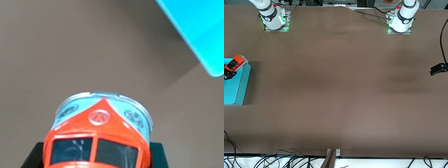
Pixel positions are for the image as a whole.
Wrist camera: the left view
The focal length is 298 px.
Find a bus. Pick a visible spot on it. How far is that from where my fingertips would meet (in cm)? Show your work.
Where the fingertips would meet: at (100, 158), depth ≈ 16.4 cm
Bus: at (98, 115), depth ≈ 13.4 cm
Ahead = object depth − fingertip depth = 13.4 − 16.4 = -3.0 cm
Right of the fingertips ≈ 0.1 cm
Down from the fingertips ≈ -3.0 cm
Total distance = √(ahead² + right² + down²) = √((-3.0)² + 0.1² + (-3.0)²) = 4.2 cm
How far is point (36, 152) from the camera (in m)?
0.144
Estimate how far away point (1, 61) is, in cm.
44.8
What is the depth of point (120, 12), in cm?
45.5
